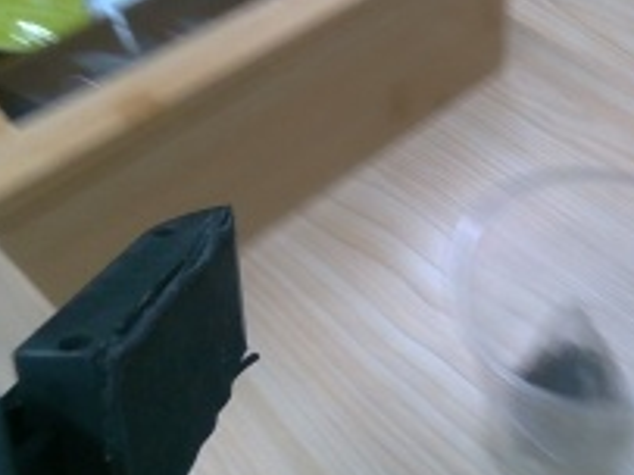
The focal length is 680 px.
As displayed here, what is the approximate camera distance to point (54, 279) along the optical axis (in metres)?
0.25

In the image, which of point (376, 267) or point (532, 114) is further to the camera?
point (532, 114)

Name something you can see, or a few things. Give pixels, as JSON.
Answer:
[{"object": "cup", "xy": [594, 317]}]

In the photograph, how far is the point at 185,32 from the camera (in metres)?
0.30

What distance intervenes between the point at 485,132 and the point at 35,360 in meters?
0.27

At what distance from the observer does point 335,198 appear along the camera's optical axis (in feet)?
1.00

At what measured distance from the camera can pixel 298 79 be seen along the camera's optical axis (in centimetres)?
25.5

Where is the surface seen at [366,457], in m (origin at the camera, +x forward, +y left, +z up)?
(0.236, -0.018, -0.074)

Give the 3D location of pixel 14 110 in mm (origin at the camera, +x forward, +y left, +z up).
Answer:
(273, 110, 48)

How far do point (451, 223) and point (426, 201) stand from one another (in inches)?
0.64

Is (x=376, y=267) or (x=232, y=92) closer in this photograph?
(x=232, y=92)

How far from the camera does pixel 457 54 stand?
1.004 ft

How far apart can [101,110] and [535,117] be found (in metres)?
0.19

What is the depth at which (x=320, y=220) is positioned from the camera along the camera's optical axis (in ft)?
0.98

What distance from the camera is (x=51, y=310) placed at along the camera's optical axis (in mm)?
293

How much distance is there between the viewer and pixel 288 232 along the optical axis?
0.30 meters

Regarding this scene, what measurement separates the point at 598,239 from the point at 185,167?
14.3 centimetres

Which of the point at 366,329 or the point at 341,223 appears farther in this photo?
the point at 341,223
